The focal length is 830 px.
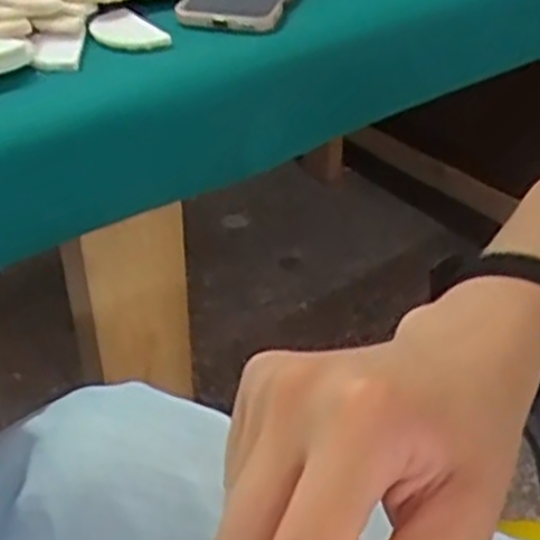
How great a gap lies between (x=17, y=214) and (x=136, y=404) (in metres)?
0.14

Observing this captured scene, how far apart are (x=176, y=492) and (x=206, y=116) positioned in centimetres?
25.8

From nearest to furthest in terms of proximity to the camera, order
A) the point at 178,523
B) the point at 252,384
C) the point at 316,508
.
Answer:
the point at 316,508 < the point at 252,384 < the point at 178,523

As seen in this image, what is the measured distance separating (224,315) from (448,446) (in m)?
1.19

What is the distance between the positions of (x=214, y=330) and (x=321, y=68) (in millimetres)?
781

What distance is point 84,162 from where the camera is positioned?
1.717ft

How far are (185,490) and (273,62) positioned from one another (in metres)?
0.32

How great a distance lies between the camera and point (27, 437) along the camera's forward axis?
1.574ft

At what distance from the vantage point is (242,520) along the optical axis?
21.5 cm

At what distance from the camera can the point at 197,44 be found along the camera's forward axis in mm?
608

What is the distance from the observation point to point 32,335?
55.53 inches

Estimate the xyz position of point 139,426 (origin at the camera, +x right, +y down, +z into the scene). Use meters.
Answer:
(-0.071, 0.085, 0.455)

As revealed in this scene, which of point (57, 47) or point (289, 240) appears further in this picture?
point (289, 240)

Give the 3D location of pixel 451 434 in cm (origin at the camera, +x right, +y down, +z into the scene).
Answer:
(4.7, 4.3, 21.6)

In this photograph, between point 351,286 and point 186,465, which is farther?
point 351,286

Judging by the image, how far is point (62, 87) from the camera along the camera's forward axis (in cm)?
55.1

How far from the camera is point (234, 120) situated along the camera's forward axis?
22.79 inches

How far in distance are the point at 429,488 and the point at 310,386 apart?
0.136 feet

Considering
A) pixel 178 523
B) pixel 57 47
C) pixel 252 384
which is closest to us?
pixel 252 384

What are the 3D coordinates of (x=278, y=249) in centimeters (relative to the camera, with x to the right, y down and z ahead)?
(1.6, -3.6, 149.5)

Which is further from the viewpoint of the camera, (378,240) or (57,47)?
(378,240)

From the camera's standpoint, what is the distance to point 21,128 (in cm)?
51.4

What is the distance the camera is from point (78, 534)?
44.1cm
